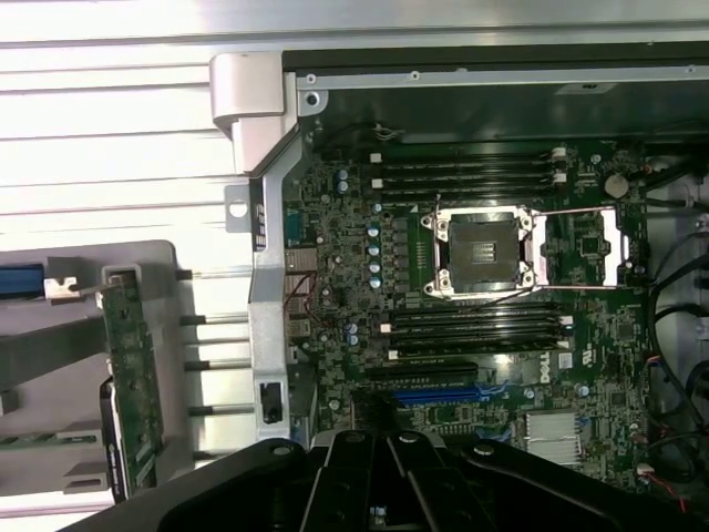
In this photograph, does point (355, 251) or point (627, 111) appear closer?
point (627, 111)

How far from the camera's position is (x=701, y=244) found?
1.207 ft

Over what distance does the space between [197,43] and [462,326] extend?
1.071 feet

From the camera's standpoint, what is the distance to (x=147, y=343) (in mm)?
343

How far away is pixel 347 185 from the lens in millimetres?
353

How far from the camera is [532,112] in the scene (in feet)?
0.896

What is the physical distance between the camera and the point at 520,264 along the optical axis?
0.363 meters

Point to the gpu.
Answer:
(133, 377)

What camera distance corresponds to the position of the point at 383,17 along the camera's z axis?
366 millimetres

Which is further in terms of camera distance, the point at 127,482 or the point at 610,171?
the point at 610,171

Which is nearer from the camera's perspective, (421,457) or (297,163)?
(421,457)

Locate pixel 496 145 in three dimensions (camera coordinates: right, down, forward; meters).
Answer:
(0.118, -0.103, 0.358)

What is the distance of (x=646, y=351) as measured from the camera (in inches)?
14.56

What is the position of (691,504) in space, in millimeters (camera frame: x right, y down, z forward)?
(283, 195, 361)

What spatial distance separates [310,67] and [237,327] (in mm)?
240

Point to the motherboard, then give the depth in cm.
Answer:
[486,321], 36.3 cm

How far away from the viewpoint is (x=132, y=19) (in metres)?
0.365

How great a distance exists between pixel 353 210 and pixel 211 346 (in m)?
0.171

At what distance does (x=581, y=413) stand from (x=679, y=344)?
107 mm
